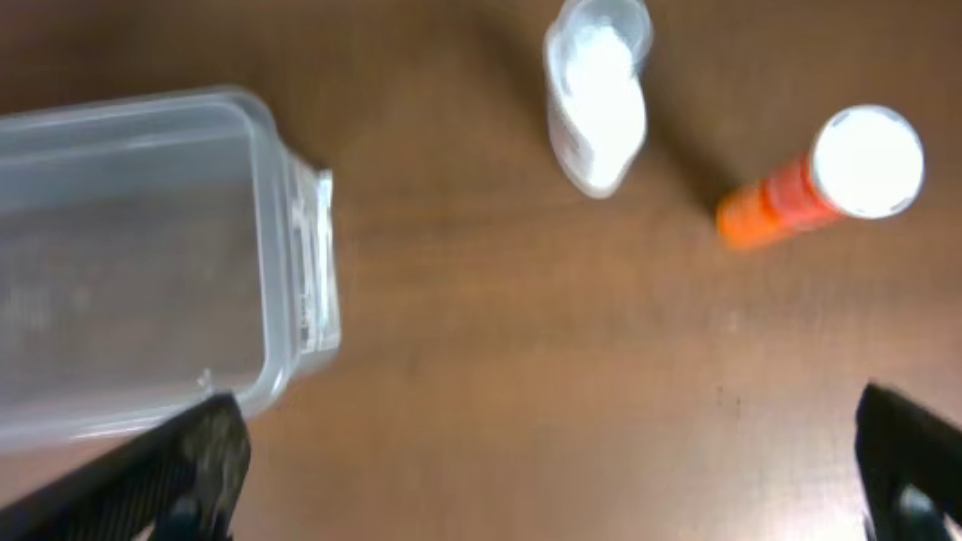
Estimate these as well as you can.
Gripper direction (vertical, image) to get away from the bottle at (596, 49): down.
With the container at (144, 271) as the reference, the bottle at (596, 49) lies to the right in the picture.
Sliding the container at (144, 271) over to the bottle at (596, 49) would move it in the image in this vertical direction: up.
